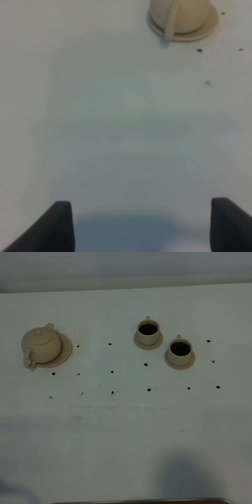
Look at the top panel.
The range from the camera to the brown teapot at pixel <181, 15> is 45.2 centimeters.
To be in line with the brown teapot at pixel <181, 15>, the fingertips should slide 6.9 centimeters right.
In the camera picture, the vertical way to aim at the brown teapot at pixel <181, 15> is up.
